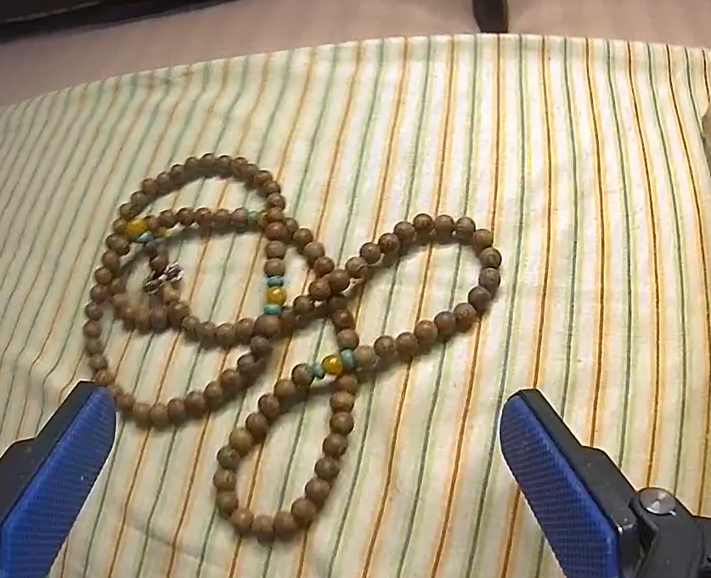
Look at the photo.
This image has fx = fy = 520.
Operator: Checking: how far is the surface at (33, 254) from the surface at (495, 495)? Reply in plain English.
Robot: Straight line: 193 mm.
Operator: Checking: how far is the surface at (444, 28) from the surface at (406, 99)? Reply in plain English.
Robot: Straight line: 53 mm.
Operator: Checking: how far is the surface at (35, 252) from the surface at (530, 405)? Reply in plain English.
Robot: Straight line: 192 mm.
Operator: I want to know how far the surface at (406, 99) is from the camera. Reply in plain English.
Robot: Maybe 186 mm.
Operator: What is the depth value of the surface at (546, 76)? Reply in plain English.
Robot: It's roughly 181 mm from the lens.
Operator: Estimate depth: the surface at (444, 28). Reply in plain English.
Robot: The camera is 208 mm from the surface at (444, 28).
Operator: does the surface at (35, 252) sit closer to the lens than the surface at (495, 495) does
Answer yes or no.
Robot: No.
